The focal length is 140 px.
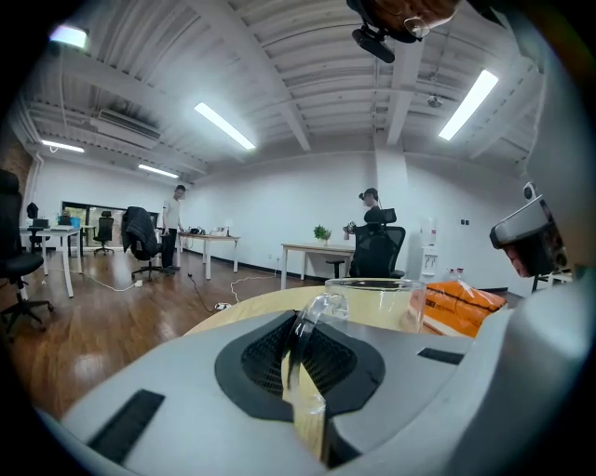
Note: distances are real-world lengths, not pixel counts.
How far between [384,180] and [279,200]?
2092 mm

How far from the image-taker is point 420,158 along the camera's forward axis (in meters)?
1.99

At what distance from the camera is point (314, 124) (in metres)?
2.23

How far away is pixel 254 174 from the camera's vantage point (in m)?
3.25

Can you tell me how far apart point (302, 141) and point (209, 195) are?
3214mm

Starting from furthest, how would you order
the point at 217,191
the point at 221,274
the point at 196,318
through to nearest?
the point at 217,191, the point at 221,274, the point at 196,318

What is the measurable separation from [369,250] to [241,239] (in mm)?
2932

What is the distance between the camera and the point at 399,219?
2.09 metres

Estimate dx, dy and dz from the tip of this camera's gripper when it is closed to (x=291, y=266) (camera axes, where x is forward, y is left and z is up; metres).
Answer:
(2.787, 0.162, -0.588)

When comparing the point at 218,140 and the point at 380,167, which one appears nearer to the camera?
the point at 380,167

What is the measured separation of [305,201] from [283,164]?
3.491 feet

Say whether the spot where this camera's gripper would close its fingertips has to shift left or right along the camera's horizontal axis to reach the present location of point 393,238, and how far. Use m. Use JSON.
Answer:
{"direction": "right", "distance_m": 0.906}

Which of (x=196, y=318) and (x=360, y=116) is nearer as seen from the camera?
(x=196, y=318)

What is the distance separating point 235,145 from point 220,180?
126.3 centimetres

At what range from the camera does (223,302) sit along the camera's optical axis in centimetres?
149.0

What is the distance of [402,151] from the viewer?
6.599ft

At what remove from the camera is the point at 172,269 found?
2.21 metres

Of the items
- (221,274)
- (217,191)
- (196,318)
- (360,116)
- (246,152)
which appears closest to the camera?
(196,318)

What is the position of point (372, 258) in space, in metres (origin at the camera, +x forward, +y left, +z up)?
(1.305, -0.735, -0.232)

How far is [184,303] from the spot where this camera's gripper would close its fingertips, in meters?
1.87

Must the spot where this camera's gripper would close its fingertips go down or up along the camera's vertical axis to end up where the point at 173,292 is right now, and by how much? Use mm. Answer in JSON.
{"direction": "down", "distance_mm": 699}

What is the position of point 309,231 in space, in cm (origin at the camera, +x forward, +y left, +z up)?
(277.6, -22.3, 7.6)

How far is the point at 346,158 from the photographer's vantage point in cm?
250.4

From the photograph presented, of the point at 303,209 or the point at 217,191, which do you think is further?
the point at 217,191

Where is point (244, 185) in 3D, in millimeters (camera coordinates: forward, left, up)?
(3357, 1376, 1289)

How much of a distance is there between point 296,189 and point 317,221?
82.7 cm

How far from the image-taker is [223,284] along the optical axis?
2023mm
